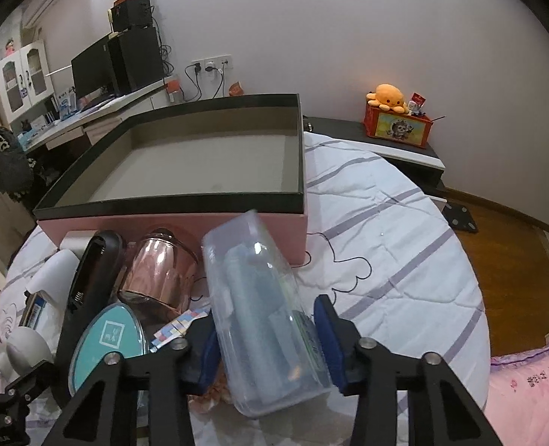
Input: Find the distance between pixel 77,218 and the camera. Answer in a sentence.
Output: The camera is 14.3 centimeters from pixel 77,218.
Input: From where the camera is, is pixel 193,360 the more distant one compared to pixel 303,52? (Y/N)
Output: N.
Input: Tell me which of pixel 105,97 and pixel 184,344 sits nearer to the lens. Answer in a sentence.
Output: Pixel 184,344 is nearer.
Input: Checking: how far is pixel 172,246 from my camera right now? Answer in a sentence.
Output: The camera is 13.4 centimeters from pixel 172,246.
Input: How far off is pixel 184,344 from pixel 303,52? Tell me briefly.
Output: Roughly 130.6 centimeters in a straight line.
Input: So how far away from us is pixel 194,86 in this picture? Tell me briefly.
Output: Estimated at 117.0 centimeters.
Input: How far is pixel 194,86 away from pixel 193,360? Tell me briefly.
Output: ~148.1 centimeters
